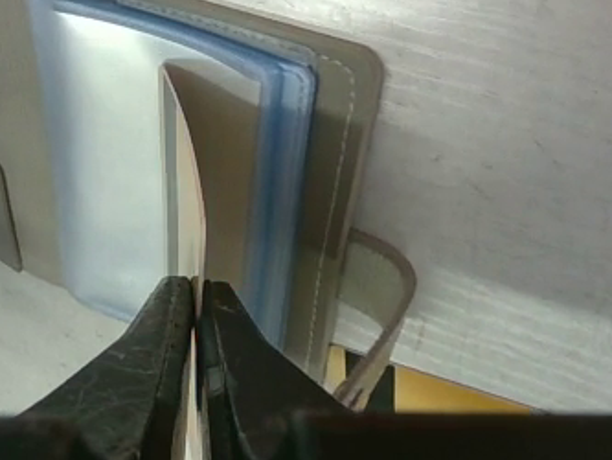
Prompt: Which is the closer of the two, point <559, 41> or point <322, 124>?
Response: Point <559, 41>

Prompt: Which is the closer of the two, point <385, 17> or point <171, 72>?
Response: Point <385, 17>

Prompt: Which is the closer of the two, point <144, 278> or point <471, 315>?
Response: Point <471, 315>

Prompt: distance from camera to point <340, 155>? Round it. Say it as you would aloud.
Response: Fifteen centimetres

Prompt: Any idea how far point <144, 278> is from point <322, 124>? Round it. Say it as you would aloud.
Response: Eight centimetres

